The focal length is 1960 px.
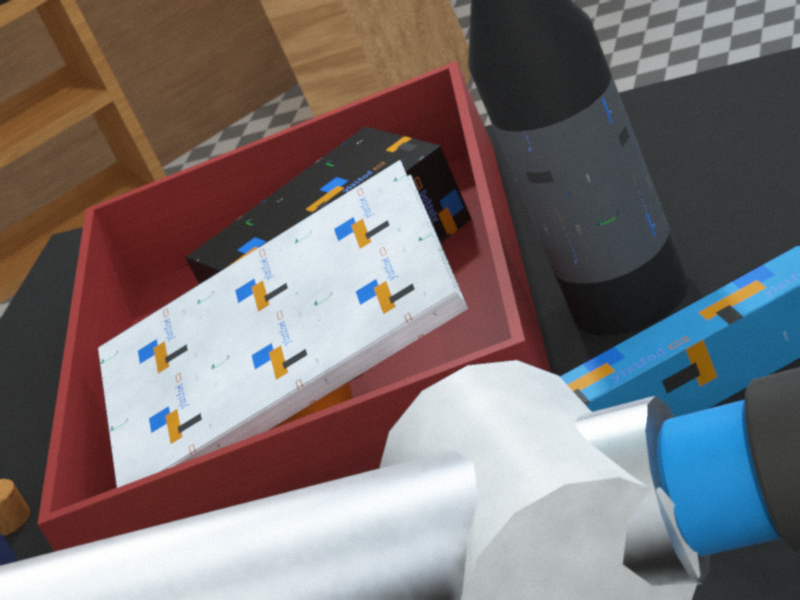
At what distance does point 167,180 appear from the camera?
1.458 m

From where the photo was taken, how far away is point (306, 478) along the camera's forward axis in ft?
3.685

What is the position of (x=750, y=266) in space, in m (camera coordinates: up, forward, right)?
(0.021, 1.201, 0.215)

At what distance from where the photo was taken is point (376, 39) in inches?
134.77

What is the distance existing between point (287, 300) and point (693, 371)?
0.266 metres

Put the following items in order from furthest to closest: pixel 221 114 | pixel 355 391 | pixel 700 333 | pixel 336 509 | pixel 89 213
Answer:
1. pixel 221 114
2. pixel 89 213
3. pixel 355 391
4. pixel 700 333
5. pixel 336 509

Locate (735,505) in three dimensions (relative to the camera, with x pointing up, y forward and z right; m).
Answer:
(-0.087, 0.825, 0.141)

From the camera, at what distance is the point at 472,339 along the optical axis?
1250 millimetres

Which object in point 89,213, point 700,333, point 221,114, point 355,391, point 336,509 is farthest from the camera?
point 221,114

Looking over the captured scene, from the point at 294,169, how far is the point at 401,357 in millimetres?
250

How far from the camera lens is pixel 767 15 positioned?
358.1 centimetres

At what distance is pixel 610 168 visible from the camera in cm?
114.1

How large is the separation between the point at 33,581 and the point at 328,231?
0.522 m

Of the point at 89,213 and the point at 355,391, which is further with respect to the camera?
the point at 89,213

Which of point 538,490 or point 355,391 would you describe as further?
point 355,391

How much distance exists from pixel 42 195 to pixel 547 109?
2.973m

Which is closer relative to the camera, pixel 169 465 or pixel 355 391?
pixel 169 465

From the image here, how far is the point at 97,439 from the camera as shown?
1.269m

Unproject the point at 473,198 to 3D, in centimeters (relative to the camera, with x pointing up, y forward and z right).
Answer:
(7.3, 140.6, 5.3)

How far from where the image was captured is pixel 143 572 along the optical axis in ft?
2.505

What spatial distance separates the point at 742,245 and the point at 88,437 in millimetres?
432

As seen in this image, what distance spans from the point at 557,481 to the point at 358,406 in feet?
0.988

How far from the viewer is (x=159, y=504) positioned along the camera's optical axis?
1.125 m
